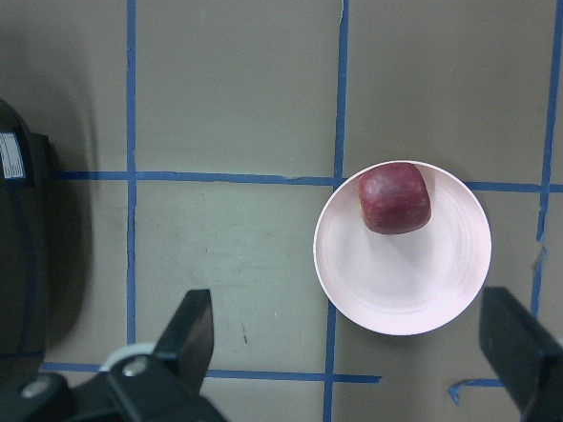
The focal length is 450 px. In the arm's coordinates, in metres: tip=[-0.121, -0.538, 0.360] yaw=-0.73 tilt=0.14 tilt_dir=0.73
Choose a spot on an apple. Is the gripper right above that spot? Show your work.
Apple: pixel (393, 193)
Going straight down, the gripper lands at: (326, 207)
Offset right in the picture ~ 0.067 m
Offset up in the picture ~ 0.017 m
Picture right, in the arm's axes = (cos(yaw), sin(yaw)) = (cos(-0.73), sin(-0.73)) = (0.745, -0.667)
Picture up, in the arm's axes = (-sin(yaw), cos(yaw)) = (0.667, 0.745)
Move = offset right * picture right + offset up * picture up = 0.067 * (0.745, -0.667) + 0.017 * (0.667, 0.745) = (0.061, -0.032) m
New position = tip + move = (-0.121, -0.538) + (0.061, -0.032) = (-0.060, -0.570) m
Length of the move = sqrt(0.061**2 + (-0.032)**2) = 0.069 m
Lined up (within 0.02 m)? 0.069 >= 0.02, so no
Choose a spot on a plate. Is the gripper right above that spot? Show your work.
Plate: pixel (397, 284)
Going straight down, the gripper lands at: (326, 207)
Offset right in the picture ~ 0.082 m
Offset up in the picture ~ -0.094 m
Picture right, in the arm's axes = (cos(yaw), sin(yaw)) = (cos(-0.73), sin(-0.73)) = (0.745, -0.667)
Picture up, in the arm's axes = (-sin(yaw), cos(yaw)) = (0.667, 0.745)
Move = offset right * picture right + offset up * picture up = 0.082 * (0.745, -0.667) + (-0.094) * (0.667, 0.745) = (-0.002, -0.125) m
New position = tip + move = (-0.121, -0.538) + (-0.002, -0.125) = (-0.123, -0.663) m
Length of the move = sqrt((-0.002)**2 + (-0.125)**2) = 0.125 m
Lined up (within 0.02 m)? 0.125 >= 0.02, so no
